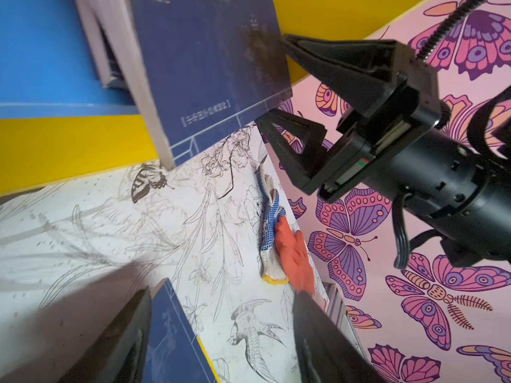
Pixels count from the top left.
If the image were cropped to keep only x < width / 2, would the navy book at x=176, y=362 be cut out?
No
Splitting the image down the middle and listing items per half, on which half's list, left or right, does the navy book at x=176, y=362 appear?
Left
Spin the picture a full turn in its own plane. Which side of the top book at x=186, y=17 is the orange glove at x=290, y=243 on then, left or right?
Right
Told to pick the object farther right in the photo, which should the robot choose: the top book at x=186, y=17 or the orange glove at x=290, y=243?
The orange glove
